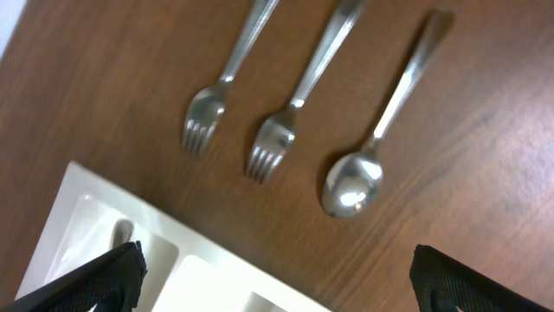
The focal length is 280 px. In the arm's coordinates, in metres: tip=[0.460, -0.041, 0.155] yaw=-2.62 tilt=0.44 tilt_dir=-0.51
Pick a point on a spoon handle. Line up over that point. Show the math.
Spoon handle: pixel (439, 22)
Going straight down, the gripper lands at: (316, 186)
Offset right in the picture ~ 0.095 m
Offset up in the picture ~ 0.135 m
Picture right, in the arm's axes = (cos(yaw), sin(yaw)) = (cos(-2.62), sin(-2.62)) = (-0.867, -0.498)
Picture up, in the arm's axes = (-sin(yaw), cos(yaw)) = (0.498, -0.867)
Move = offset right * picture right + offset up * picture up = 0.095 * (-0.867, -0.498) + 0.135 * (0.498, -0.867) = (-0.015, -0.164) m
Target = tip + move = (0.460, -0.041) + (-0.015, -0.164) = (0.445, -0.205) m
Distance to move = sqrt((-0.015)**2 + (-0.164)**2) = 0.165 m
Lined up before moving (within 0.02 m)? 0.165 >= 0.02, so no
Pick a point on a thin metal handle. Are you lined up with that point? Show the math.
Thin metal handle: pixel (264, 14)
Going straight down, the gripper lands at: (316, 186)
Offset right in the picture ~ -0.047 m
Offset up in the picture ~ 0.148 m
Picture right, in the arm's axes = (cos(yaw), sin(yaw)) = (cos(-2.62), sin(-2.62)) = (-0.867, -0.498)
Picture up, in the arm's axes = (-sin(yaw), cos(yaw)) = (0.498, -0.867)
Move = offset right * picture right + offset up * picture up = -0.047 * (-0.867, -0.498) + 0.148 * (0.498, -0.867) = (0.114, -0.105) m
Target = tip + move = (0.460, -0.041) + (0.114, -0.105) = (0.574, -0.146) m
Distance to move = sqrt(0.114**2 + (-0.105)**2) = 0.155 m
Lined up (within 0.02 m)? 0.155 >= 0.02, so no
